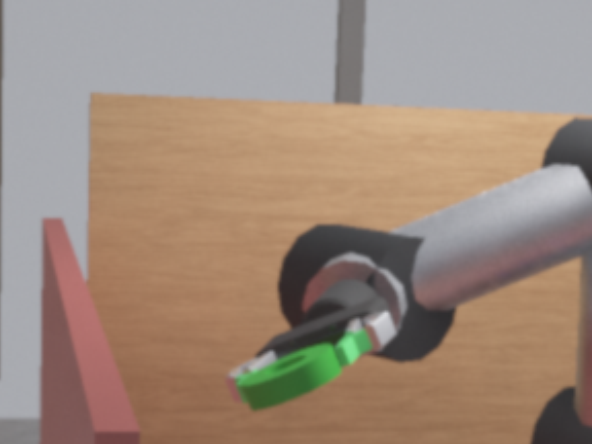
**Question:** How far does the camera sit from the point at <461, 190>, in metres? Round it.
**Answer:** 1.7 metres

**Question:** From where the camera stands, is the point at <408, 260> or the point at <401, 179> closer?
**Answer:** the point at <408, 260>

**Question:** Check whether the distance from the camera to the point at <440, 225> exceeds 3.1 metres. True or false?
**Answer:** false

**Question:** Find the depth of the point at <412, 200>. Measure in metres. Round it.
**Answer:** 1.7 metres

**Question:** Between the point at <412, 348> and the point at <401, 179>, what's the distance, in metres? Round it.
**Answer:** 0.4 metres

